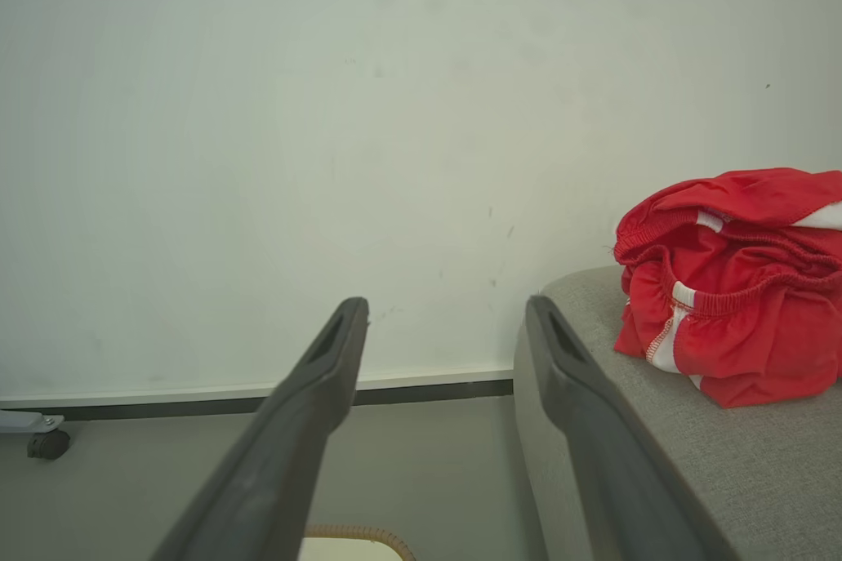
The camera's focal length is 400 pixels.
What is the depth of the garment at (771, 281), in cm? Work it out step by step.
Real size ≈ 17.5 cm
Endpoints: (770, 169), (773, 401)
Size in pixels = √((773 − 770)² + (401 − 169)²) = 232 px
Distance = focal length × real size / size in pixels = 400 × 17.5 / 232 = 30.2 cm
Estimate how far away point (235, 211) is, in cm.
60.9
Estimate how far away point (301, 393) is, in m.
0.08
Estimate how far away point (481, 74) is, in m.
0.53
